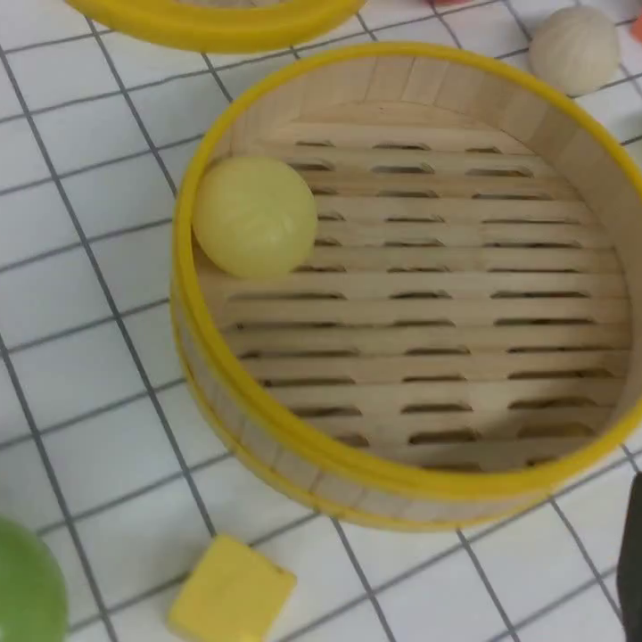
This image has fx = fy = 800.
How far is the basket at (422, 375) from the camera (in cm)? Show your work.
Actual span ≈ 21.7 cm
Edge pixels: (366, 45), (478, 521)
Span in pixels = √((478 − 366)² + (521 − 45)²) = 489 px
Distance = focal length × actual span / span in pixels = 800 × 21.7 / 489 = 35.5 cm
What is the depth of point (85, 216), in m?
0.375
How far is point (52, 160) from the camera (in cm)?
38.3
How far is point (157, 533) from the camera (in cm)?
32.2
